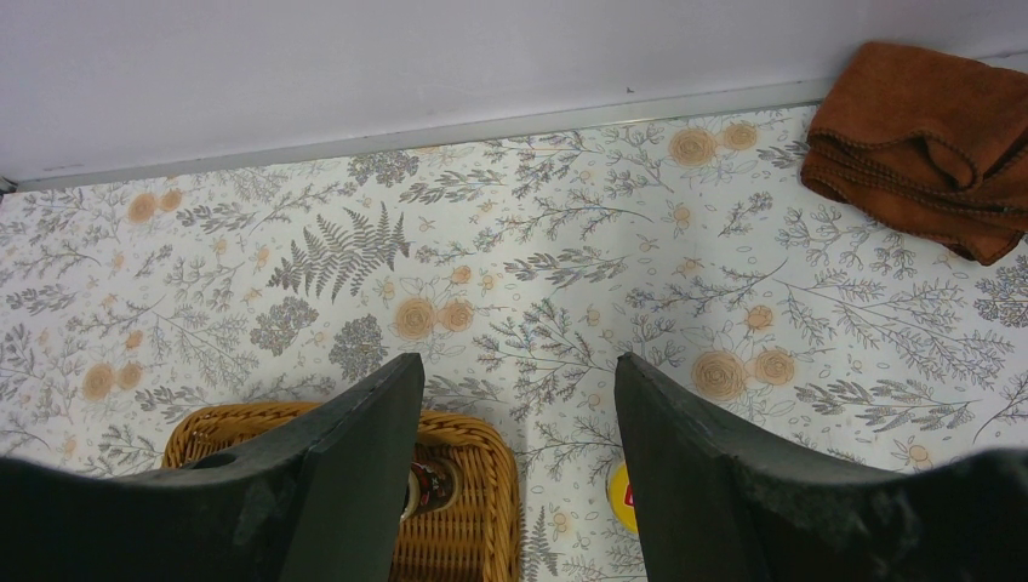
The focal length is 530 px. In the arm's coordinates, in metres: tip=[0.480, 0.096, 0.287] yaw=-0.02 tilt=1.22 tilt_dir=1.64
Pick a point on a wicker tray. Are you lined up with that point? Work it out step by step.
Wicker tray: pixel (458, 545)
Spot straight below the gripper: (607, 436)
Gap right in the picture: about -0.116 m
Gap up in the picture: about -0.079 m
Picture right, in the arm's axes = (cos(yaw), sin(yaw)) = (cos(-0.02), sin(-0.02)) = (1.000, -0.020)
Picture up, in the arm's axes = (-sin(yaw), cos(yaw)) = (0.020, 1.000)
Move = gap right * picture right + gap up * picture up = -0.116 * (1.000, -0.020) + (-0.079) * (0.020, 1.000) = (-0.118, -0.077) m
Goal = tip + move = (0.480, 0.096) + (-0.118, -0.077) = (0.362, 0.019) m
Distance to move = sqrt((-0.118)^2 + (-0.077)^2) = 0.141 m
Lined up (within 0.02 m)? 0.141 >= 0.02, so no
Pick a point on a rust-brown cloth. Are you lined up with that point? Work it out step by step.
Rust-brown cloth: pixel (919, 126)
Spot straight below the gripper: (607, 436)
Gap right in the picture: about 0.237 m
Gap up in the picture: about 0.204 m
Picture right, in the arm's axes = (cos(yaw), sin(yaw)) = (cos(-0.02), sin(-0.02)) = (1.000, -0.020)
Picture up, in the arm's axes = (-sin(yaw), cos(yaw)) = (0.020, 1.000)
Move = gap right * picture right + gap up * picture up = 0.237 * (1.000, -0.020) + 0.204 * (0.020, 1.000) = (0.241, 0.199) m
Goal = tip + move = (0.480, 0.096) + (0.241, 0.199) = (0.721, 0.295) m
Distance to move = sqrt(0.241^2 + 0.199^2) = 0.313 m
Lined up (within 0.02 m)? 0.313 >= 0.02, so no
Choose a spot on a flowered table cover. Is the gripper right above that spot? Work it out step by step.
Flowered table cover: pixel (519, 257)
Spot straight below the gripper: (607, 436)
Gap right in the picture: about -0.069 m
Gap up in the picture: about 0.157 m
Picture right, in the arm's axes = (cos(yaw), sin(yaw)) = (cos(-0.02), sin(-0.02)) = (1.000, -0.020)
Picture up, in the arm's axes = (-sin(yaw), cos(yaw)) = (0.020, 1.000)
Move = gap right * picture right + gap up * picture up = -0.069 * (1.000, -0.020) + 0.157 * (0.020, 1.000) = (-0.066, 0.158) m
Goal = tip + move = (0.480, 0.096) + (-0.066, 0.158) = (0.414, 0.254) m
Distance to move = sqrt((-0.066)^2 + 0.158^2) = 0.171 m
Lined up (within 0.02 m)? 0.171 >= 0.02, so no
